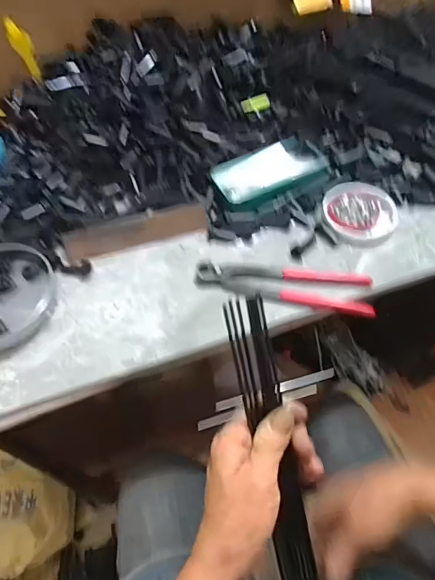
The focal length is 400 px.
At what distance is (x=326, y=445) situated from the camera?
0.54 metres

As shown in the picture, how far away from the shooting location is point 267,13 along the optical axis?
837mm

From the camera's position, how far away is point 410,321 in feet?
3.24

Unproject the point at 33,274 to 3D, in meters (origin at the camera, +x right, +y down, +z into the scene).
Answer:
(-0.226, -0.019, 0.489)

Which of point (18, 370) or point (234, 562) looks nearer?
point (234, 562)

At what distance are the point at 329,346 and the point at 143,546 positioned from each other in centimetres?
88.6

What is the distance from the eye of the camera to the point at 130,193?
56.5cm

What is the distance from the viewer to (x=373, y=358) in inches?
44.98

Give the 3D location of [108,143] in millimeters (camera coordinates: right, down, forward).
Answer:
(-160, -215, 583)

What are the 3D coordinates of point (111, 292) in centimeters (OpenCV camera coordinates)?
(-12.6, 0.3, 47.4)

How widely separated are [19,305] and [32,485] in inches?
24.51

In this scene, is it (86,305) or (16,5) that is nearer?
(86,305)

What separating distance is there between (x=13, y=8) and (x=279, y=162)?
2.448 ft

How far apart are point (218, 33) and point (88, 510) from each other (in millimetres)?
1165

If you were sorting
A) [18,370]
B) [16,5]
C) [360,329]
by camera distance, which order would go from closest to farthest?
[18,370]
[16,5]
[360,329]

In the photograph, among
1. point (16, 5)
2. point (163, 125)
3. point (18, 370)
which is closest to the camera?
point (18, 370)

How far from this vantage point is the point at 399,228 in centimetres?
50.4

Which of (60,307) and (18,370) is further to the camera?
(60,307)

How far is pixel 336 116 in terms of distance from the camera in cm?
63.9

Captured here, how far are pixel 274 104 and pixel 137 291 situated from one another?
0.40m

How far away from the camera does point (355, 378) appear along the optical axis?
1189 millimetres

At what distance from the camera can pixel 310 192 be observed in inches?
21.02

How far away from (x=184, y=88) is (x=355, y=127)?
10.75 inches
